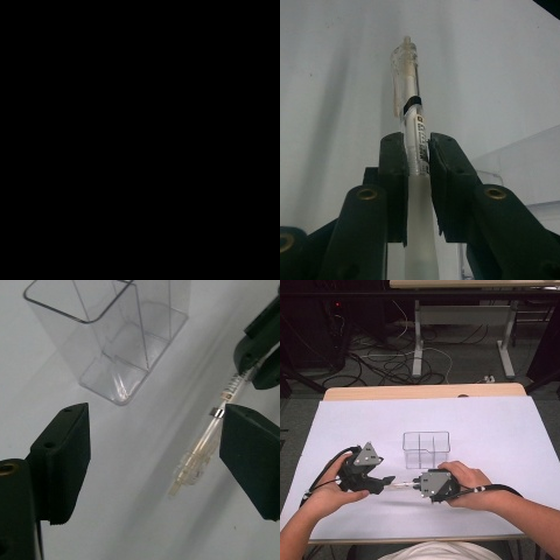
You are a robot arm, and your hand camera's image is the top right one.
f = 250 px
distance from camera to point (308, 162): 0.149 m
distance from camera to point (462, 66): 0.277 m
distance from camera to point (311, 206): 0.142 m
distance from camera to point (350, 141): 0.171 m
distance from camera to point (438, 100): 0.235 m
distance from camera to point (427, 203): 0.083 m
